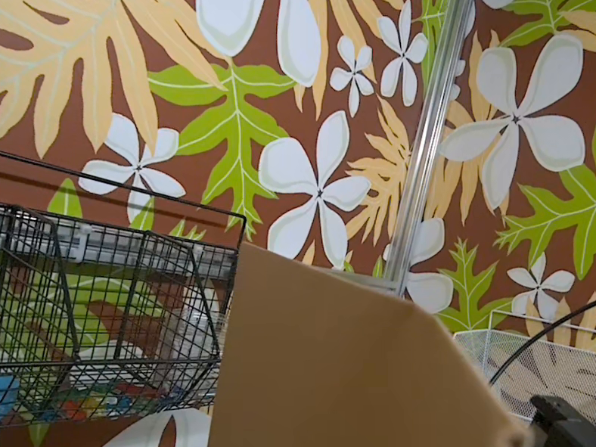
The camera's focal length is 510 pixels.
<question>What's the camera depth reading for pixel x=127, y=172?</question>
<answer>20.9 inches</answer>
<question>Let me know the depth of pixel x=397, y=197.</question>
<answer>33.4 inches</answer>
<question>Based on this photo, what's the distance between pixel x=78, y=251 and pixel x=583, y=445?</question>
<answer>17.3 inches</answer>
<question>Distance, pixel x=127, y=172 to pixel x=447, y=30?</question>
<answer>23.1 inches</answer>
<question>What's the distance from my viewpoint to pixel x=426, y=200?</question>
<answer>34.0 inches</answer>
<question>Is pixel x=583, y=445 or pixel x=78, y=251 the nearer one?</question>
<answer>pixel x=583, y=445</answer>
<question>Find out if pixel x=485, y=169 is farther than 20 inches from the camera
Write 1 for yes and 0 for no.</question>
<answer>1</answer>
